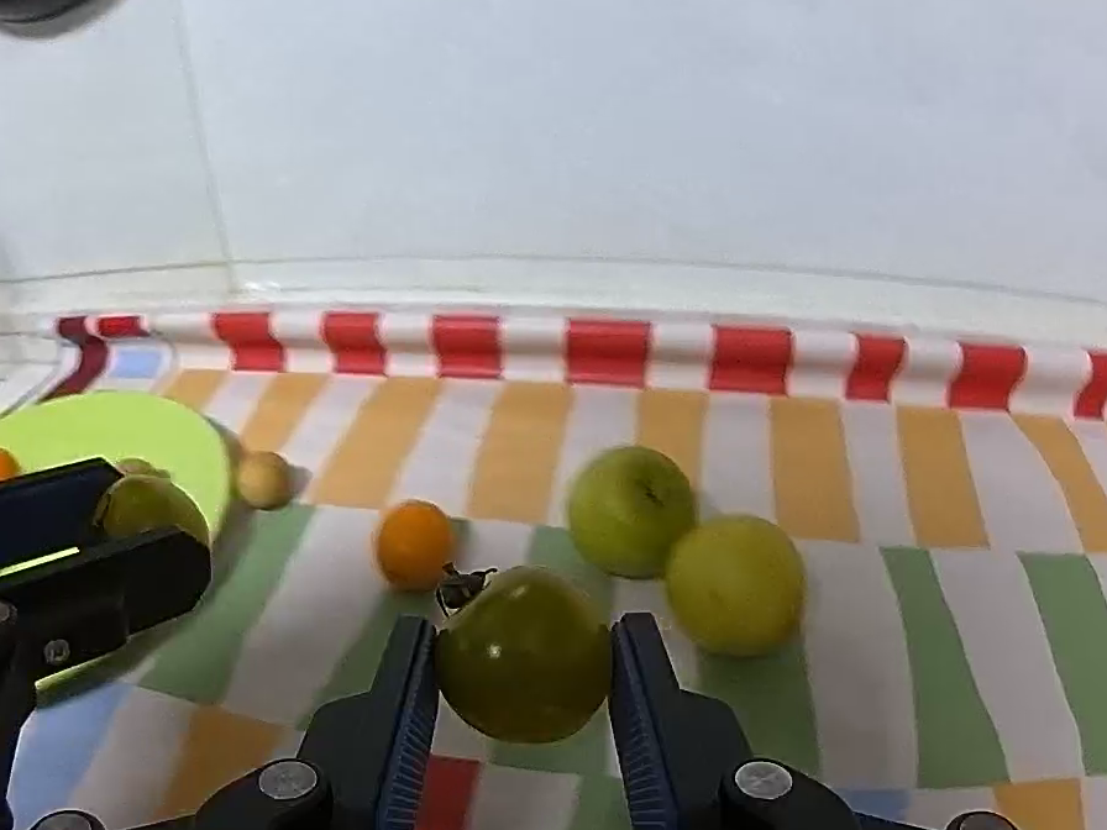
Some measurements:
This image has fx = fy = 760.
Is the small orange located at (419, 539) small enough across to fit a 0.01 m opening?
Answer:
nope
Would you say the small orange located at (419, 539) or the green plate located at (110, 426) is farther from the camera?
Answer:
the green plate
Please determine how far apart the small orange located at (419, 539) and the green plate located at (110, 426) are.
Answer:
21.7 cm
